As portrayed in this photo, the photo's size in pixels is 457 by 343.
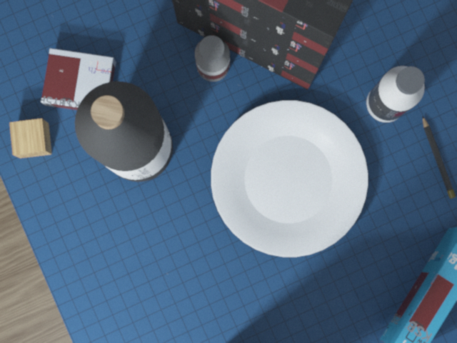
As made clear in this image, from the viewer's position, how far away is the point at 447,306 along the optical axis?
1059 millimetres

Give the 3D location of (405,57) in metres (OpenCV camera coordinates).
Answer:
(0.232, -0.149, 1.176)

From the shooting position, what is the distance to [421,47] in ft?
3.86

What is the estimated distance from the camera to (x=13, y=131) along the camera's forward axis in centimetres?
112.6

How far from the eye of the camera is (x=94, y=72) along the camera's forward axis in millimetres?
1143

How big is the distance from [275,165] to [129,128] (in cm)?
31.4

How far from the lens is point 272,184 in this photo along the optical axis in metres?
1.16

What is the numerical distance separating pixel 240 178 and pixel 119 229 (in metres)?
0.17

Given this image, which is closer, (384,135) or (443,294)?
(443,294)

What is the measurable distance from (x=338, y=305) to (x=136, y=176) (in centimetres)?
30.7

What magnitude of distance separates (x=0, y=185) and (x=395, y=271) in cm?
92.3

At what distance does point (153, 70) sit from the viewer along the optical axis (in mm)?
1174

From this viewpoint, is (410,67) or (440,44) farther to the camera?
(440,44)

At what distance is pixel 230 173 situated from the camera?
1.15 m

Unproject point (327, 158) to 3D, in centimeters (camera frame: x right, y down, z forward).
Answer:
(12.8, -1.6, 116.0)

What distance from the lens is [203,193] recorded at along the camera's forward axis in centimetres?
116.0

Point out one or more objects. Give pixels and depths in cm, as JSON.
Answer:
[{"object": "pencil", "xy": [438, 159], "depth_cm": 115.6}, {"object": "bottle", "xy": [395, 93], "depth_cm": 103.6}]

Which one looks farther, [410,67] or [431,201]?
[431,201]
